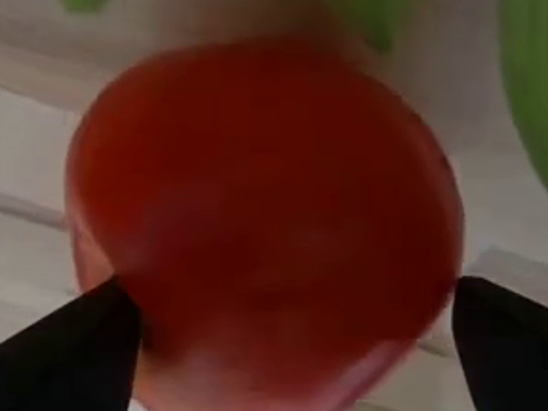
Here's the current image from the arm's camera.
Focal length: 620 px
distance from camera to the spot at pixel column 122, row 120, in inches? Approximately 4.2 inches
Which has the lower depth value, the spot at pixel column 377, row 345 or the spot at pixel column 497, row 233? The spot at pixel column 377, row 345
How far is it from the spot at pixel column 204, row 377 over to the spot at pixel column 122, row 120, in inches? Approximately 1.8 inches
